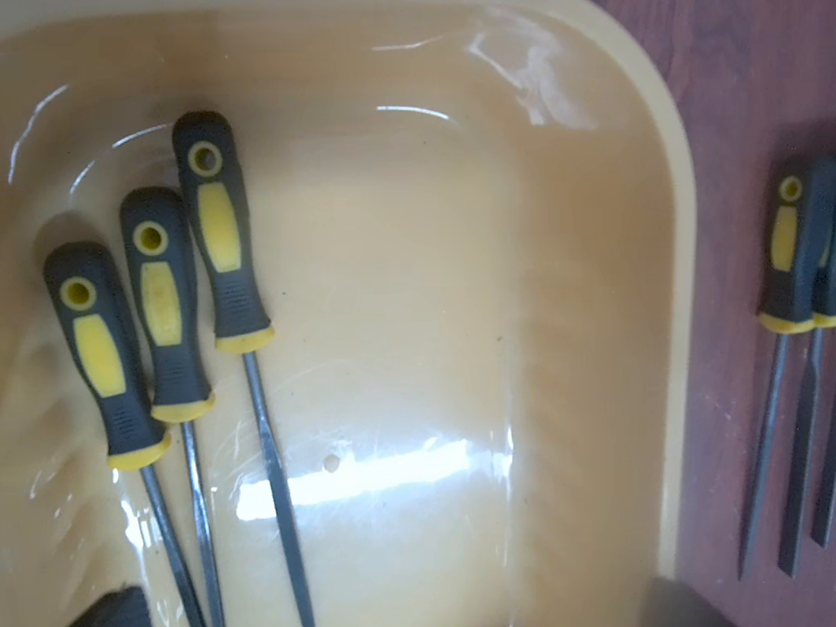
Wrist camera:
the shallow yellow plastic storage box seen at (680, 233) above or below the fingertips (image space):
above
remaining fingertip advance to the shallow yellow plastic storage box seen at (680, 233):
2 inches
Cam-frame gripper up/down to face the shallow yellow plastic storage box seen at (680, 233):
up
